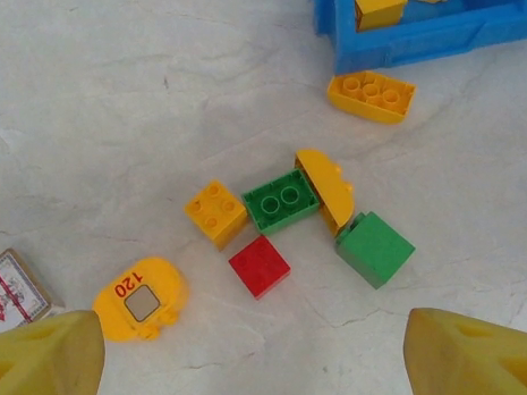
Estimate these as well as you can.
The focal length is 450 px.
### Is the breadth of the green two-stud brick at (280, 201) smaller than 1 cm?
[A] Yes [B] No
[B]

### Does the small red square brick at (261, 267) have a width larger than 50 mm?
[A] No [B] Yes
[A]

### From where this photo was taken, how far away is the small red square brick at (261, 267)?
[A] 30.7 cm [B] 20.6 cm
[A]

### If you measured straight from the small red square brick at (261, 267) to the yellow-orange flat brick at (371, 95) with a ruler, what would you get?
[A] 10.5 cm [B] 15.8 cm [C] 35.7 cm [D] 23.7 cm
[B]

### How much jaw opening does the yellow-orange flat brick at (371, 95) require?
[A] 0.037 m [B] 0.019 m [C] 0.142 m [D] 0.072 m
[A]

